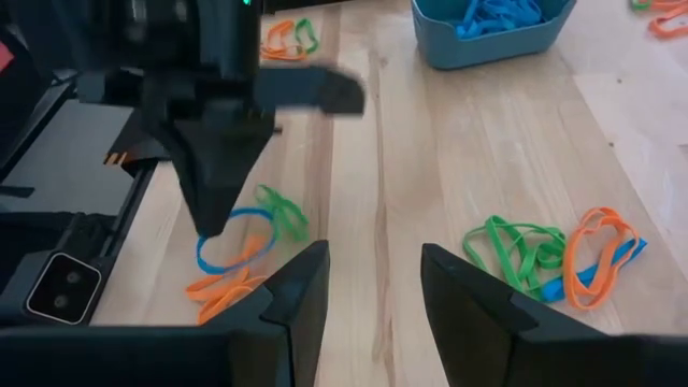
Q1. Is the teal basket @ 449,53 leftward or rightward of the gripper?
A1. right

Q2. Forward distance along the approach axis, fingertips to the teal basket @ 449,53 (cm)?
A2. 27.9cm

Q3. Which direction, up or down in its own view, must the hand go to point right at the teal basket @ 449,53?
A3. up

